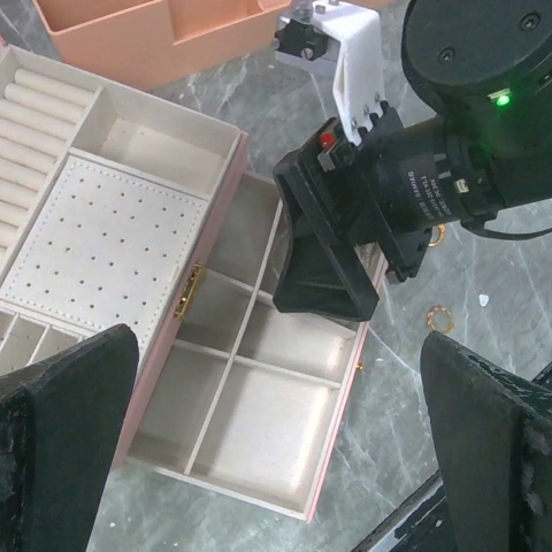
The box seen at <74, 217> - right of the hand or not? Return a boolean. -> false
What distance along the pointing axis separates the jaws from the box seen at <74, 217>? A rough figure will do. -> 0.14 meters
